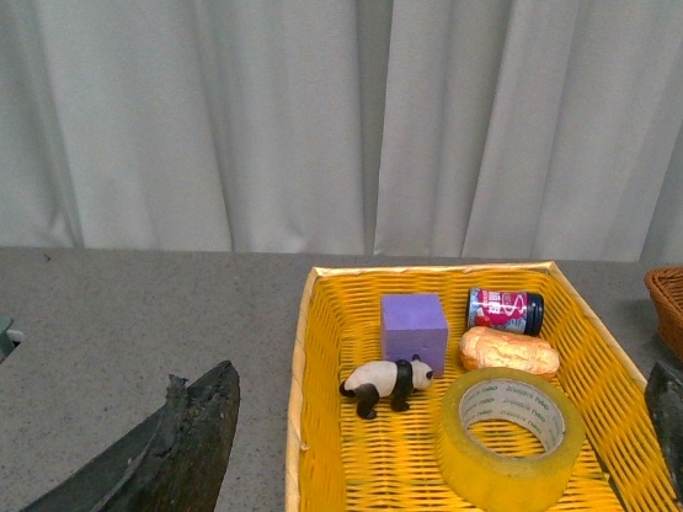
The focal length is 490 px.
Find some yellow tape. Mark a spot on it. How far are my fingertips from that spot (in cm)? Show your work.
Where the fingertips would meet: at (442, 377), depth ≈ 10.2 cm
Yellow tape: at (507, 486), depth ≈ 34.6 cm
Ahead = object depth − fingertip depth = 34.6 − 10.2 = 24.4 cm
Right of the fingertips ≈ 7.1 cm
Down from the fingertips ≈ 12.2 cm
Total distance = √(ahead² + right² + down²) = √(24.4² + 7.1² + 12.2²) = 28.2 cm
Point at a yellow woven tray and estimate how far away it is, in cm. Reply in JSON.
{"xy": [362, 478], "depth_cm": 38.6}
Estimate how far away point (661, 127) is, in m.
0.62
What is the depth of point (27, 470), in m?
0.39
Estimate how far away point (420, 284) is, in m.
0.55
